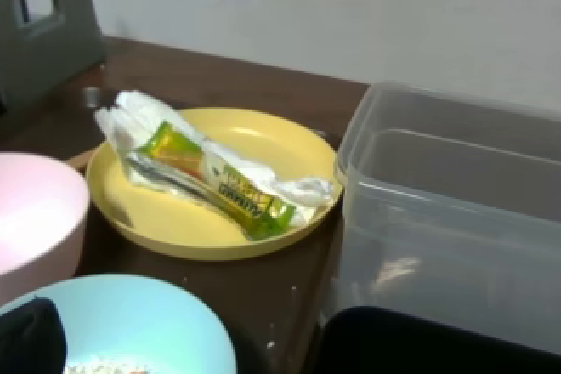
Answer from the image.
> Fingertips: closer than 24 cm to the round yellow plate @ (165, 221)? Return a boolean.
false
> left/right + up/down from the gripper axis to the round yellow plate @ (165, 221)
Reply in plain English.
The gripper should go 11.4 cm left and 13.3 cm down.
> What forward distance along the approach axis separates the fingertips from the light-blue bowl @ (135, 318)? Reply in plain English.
13.9 cm forward.
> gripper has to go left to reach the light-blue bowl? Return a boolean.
true
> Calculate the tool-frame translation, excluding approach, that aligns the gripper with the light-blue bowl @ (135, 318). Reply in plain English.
The alignment correction needed for the light-blue bowl @ (135, 318) in the gripper's frame is 9.6 cm left and 11.7 cm down.
